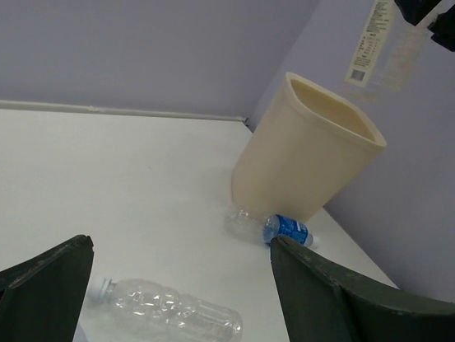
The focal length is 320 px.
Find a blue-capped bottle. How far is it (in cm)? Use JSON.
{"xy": [245, 226], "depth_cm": 68.0}
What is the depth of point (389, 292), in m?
0.079
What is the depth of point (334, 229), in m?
0.821
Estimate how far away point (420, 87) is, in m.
0.715
